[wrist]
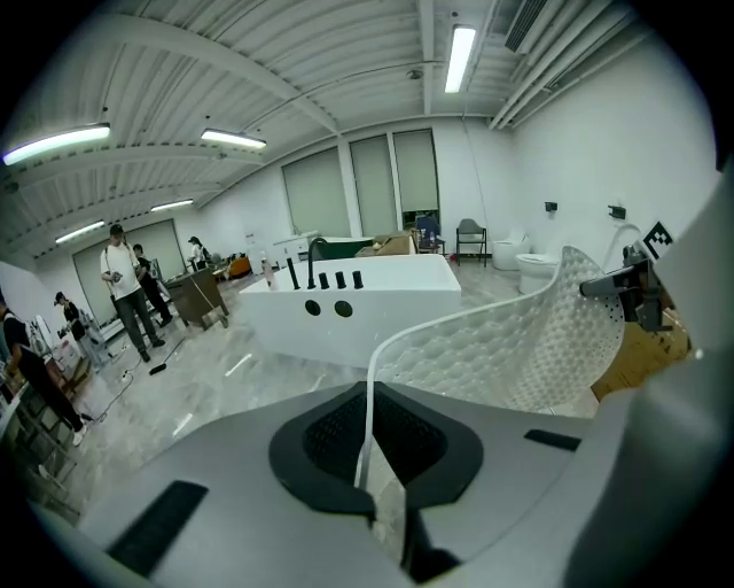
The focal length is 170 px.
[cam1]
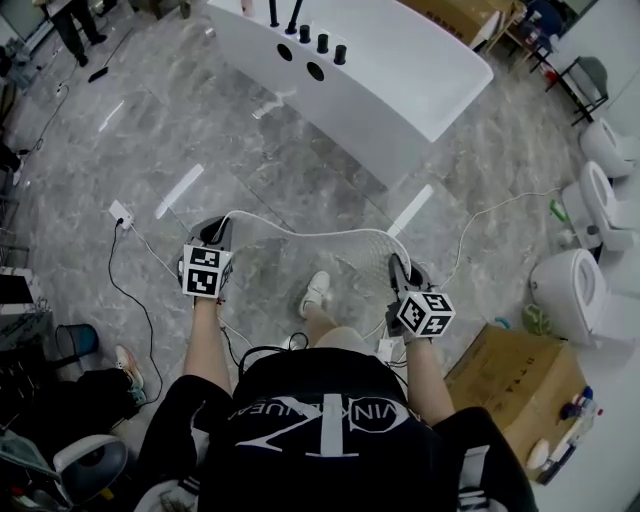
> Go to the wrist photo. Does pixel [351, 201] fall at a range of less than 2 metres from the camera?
No.
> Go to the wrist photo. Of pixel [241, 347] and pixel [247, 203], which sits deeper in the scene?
Pixel [247, 203].
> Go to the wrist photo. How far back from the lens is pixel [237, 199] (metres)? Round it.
4.2 metres.
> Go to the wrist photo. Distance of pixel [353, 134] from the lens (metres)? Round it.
2.8 metres.
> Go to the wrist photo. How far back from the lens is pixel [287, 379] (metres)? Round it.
1.1 metres.
